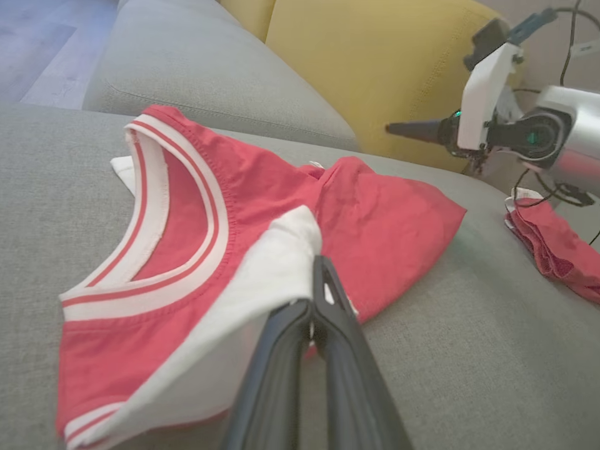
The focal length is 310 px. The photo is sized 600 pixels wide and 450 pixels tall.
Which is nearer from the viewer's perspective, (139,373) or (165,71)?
(139,373)

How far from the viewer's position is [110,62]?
0.580m

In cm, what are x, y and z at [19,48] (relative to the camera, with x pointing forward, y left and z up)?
(135.1, 124.6, 78.5)

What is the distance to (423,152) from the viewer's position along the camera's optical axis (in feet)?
2.491

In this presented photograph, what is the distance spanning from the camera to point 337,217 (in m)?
0.258

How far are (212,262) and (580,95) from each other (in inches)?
11.94

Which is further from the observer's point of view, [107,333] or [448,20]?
[448,20]

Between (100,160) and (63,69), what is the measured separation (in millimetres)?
1479

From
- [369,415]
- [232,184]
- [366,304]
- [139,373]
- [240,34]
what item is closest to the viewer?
[369,415]

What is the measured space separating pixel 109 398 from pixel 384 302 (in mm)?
172

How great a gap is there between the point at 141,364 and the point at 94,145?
0.224 meters

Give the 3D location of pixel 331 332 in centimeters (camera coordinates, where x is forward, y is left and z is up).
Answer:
(7.3, -0.8, -2.6)

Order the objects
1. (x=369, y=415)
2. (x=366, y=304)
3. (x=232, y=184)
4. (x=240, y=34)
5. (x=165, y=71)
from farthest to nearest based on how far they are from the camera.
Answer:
(x=240, y=34), (x=165, y=71), (x=232, y=184), (x=366, y=304), (x=369, y=415)

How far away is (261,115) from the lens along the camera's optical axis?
2.030ft

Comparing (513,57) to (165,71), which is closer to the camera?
(513,57)

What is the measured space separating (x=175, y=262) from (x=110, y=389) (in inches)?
3.23

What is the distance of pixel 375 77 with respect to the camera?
777mm

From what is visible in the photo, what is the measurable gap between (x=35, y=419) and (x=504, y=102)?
37.8cm

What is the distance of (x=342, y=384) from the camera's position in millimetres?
61

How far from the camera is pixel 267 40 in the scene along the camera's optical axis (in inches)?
57.38

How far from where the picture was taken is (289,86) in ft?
2.629

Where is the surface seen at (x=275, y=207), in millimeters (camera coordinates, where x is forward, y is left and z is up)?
(245, 19, 14)

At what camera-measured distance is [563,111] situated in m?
0.228
